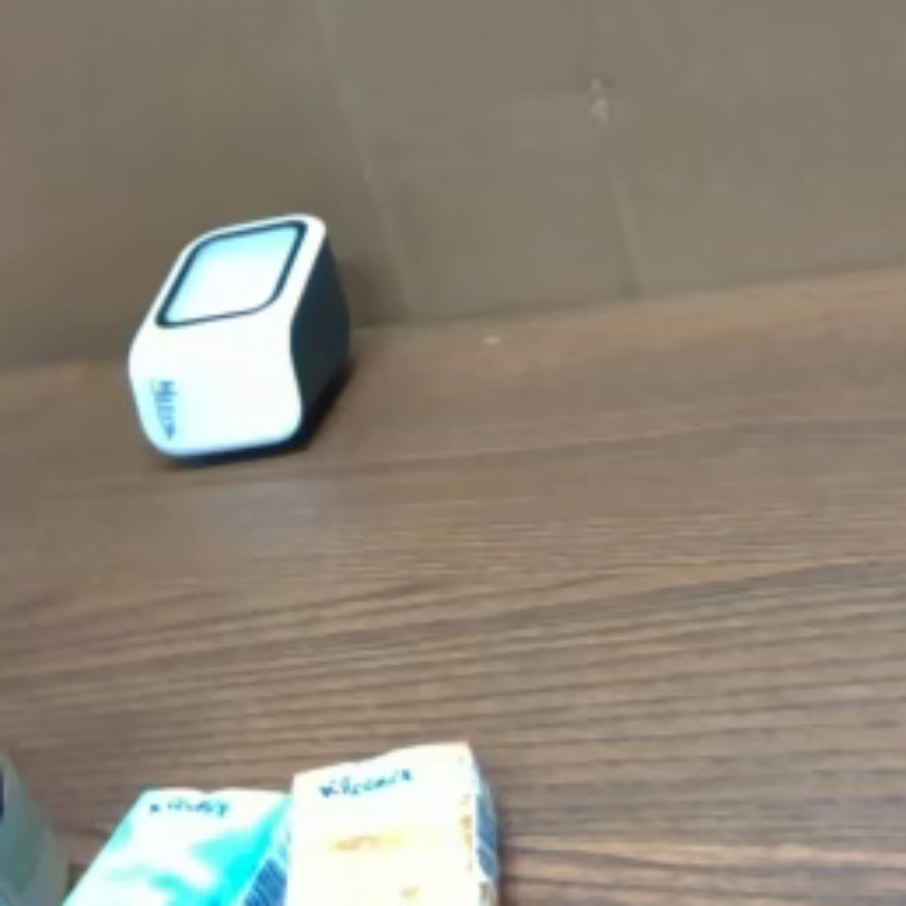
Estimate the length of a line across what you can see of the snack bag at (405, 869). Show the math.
True span ≈ 5.2 cm
Edge pixels: (295, 869), (498, 869)
Span in pixels = 498 - 295 = 203 px
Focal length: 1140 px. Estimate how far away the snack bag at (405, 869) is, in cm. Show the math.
Distance from the camera = focal length · true span / span in pixels = 1140 · 5.2 / 203 = 29.2 cm
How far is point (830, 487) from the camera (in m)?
0.439
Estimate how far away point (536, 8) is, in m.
0.592
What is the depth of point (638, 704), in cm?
35.8
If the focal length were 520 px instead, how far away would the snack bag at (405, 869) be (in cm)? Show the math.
Distance from the camera = focal length · true span / span in pixels = 520 · 5.2 / 203 = 13.3 cm
